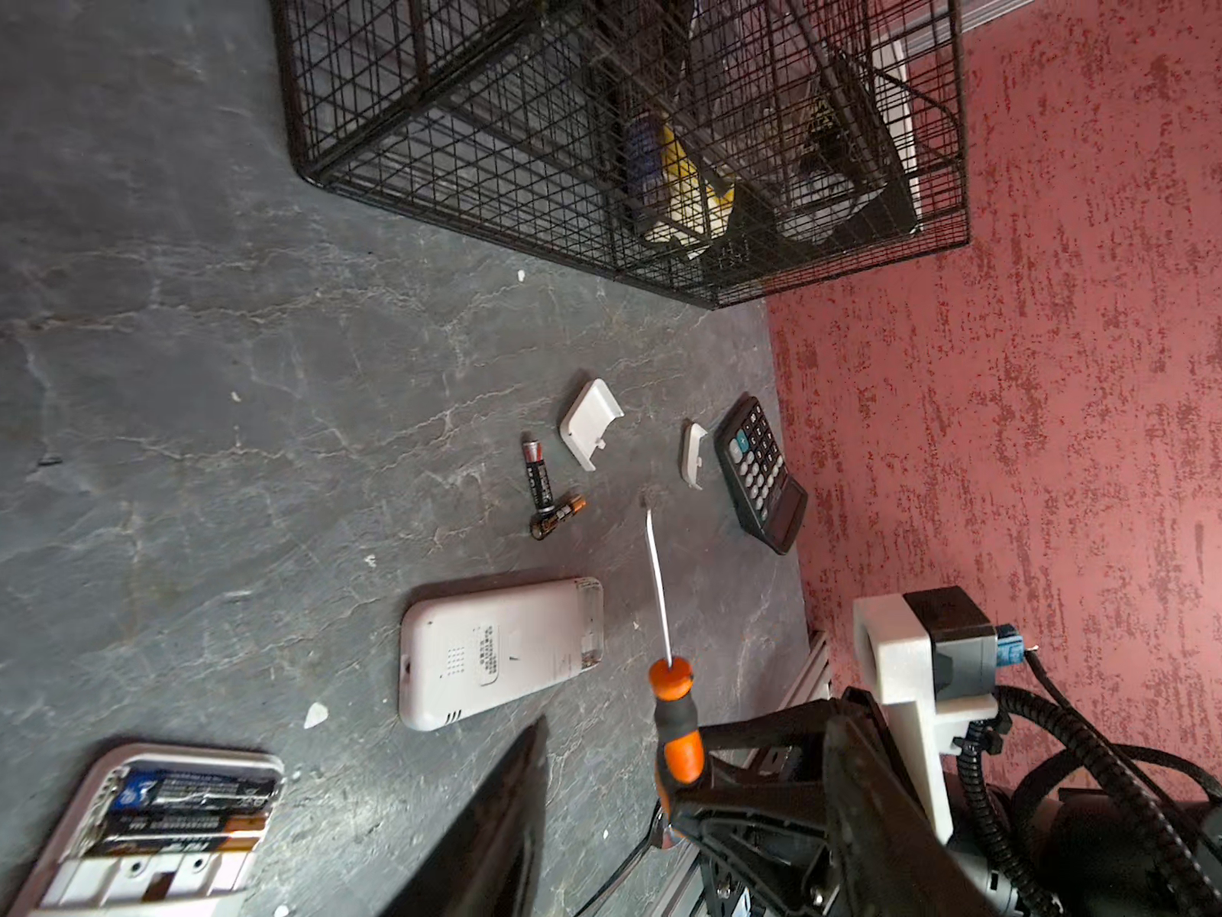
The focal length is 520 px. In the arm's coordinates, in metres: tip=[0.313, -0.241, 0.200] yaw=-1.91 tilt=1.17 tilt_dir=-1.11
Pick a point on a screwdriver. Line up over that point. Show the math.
Screwdriver: pixel (680, 740)
Going straight down, the gripper lands at: (234, 679)
Offset right in the image ≈ 0.115 m
Offset up in the image ≈ -0.028 m
Image right, in the arm's axes = (cos(yaw), sin(yaw)) = (cos(-1.91), sin(-1.91)) = (-0.333, -0.943)
Image up, in the arm's axes = (-sin(yaw), cos(yaw)) = (0.943, -0.333)
Move = offset right × image right + offset up × image up = 0.115 × (-0.333, -0.943) + (-0.028) × (0.943, -0.333) = (-0.065, -0.099) m
Goal = tip + move = (0.313, -0.241) + (-0.065, -0.099) = (0.248, -0.340) m
Distance to move = √((-0.065)² + (-0.099)²) = 0.118 m
Lined up already (within 0.02 m)? 0.118 ≥ 0.02, so no
